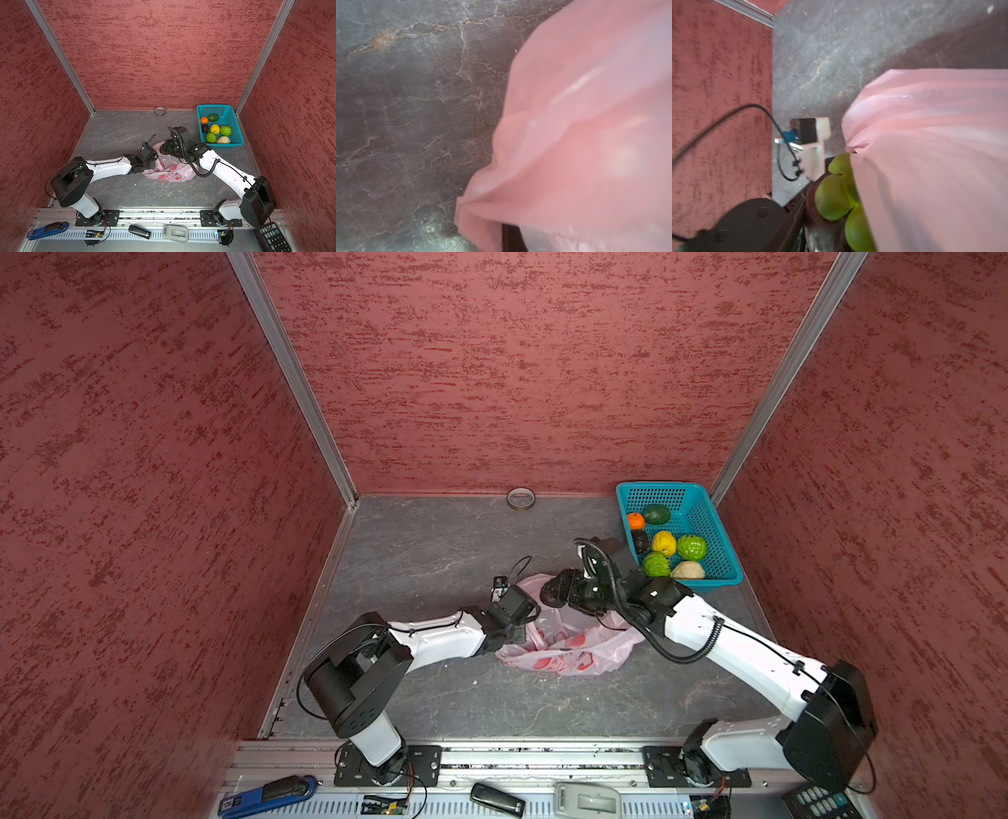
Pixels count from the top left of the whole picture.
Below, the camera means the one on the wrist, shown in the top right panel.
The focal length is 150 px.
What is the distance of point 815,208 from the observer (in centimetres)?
8.1

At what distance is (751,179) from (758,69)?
0.439 m

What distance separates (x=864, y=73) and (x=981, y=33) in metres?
0.183

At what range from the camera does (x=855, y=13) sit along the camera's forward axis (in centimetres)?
31.8

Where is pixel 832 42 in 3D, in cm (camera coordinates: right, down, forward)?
(-1.7, -20.1, 37.1)

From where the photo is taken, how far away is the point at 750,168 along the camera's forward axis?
2.094 ft

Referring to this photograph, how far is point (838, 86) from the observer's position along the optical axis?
0.359m

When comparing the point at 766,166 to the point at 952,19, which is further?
the point at 766,166

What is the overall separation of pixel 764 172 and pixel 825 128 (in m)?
0.594

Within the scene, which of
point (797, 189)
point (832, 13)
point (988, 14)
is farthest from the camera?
point (797, 189)

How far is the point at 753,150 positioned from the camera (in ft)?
2.117

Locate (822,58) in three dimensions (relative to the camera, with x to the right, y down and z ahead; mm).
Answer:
(-44, -172, 398)

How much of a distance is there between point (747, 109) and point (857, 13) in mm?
545

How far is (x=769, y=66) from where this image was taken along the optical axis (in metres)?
0.686

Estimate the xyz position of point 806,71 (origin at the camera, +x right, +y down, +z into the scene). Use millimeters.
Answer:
(-102, -159, 455)

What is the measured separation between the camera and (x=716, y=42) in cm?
55.0

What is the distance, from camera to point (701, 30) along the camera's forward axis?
1.716ft

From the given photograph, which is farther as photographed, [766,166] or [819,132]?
[766,166]

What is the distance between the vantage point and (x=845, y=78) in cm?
34.3

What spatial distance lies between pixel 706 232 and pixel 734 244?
1.02 inches

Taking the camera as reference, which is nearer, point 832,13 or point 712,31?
point 832,13

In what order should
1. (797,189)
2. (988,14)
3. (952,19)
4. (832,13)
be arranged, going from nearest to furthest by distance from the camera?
(988,14)
(952,19)
(832,13)
(797,189)

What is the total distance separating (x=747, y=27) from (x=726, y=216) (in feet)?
2.383
